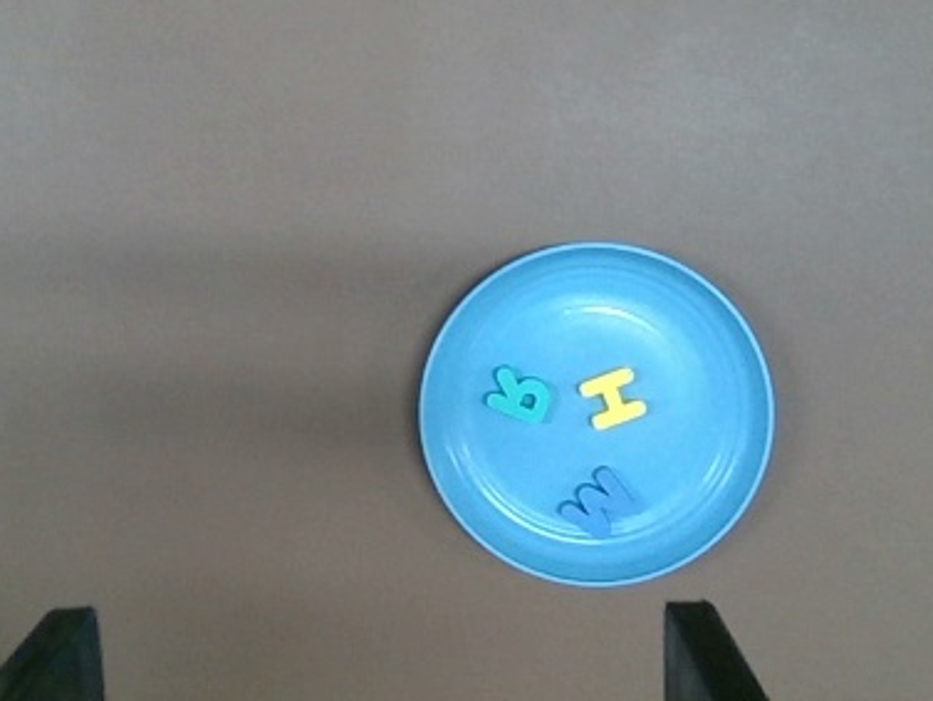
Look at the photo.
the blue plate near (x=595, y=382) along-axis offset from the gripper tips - 38.4 centimetres
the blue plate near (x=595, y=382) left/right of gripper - right
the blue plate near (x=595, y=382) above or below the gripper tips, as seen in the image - above
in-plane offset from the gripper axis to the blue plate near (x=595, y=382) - 9.9 centimetres to the right and 5.1 centimetres down
